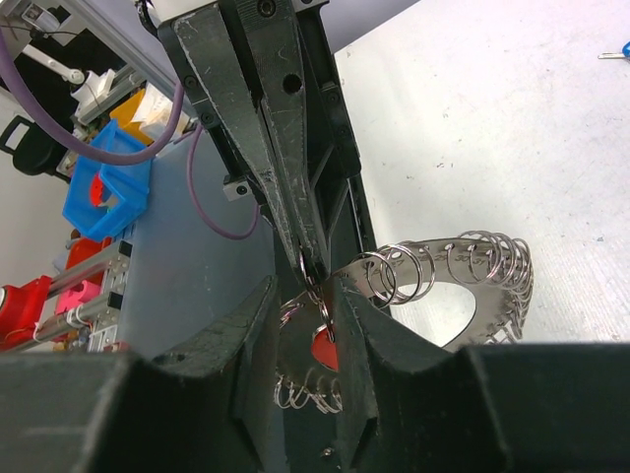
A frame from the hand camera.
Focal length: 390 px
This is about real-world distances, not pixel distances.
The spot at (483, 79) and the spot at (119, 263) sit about 30 inches from each other.
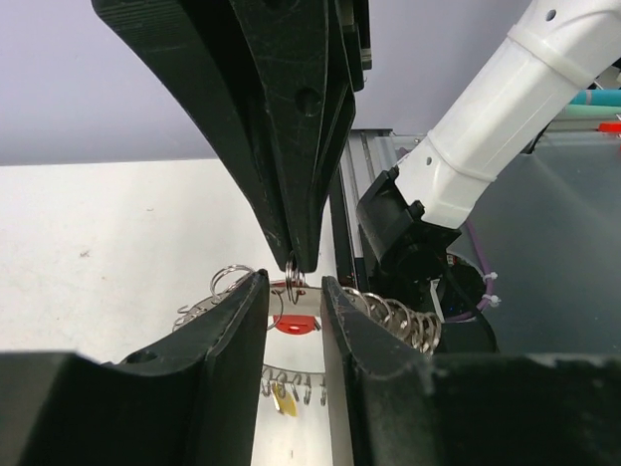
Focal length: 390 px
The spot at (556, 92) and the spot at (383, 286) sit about 9 inches from each other.
